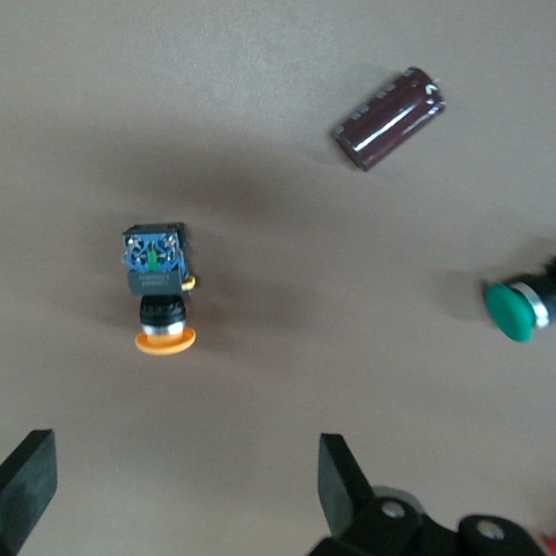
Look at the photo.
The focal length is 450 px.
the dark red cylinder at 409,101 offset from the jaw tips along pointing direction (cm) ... 8.2
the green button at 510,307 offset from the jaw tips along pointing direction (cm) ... 10.6
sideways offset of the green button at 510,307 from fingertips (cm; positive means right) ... +18.6
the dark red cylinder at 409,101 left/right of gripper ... right
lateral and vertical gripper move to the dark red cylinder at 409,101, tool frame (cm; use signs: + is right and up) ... +10.9, +14.3
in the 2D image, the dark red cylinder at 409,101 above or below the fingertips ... above
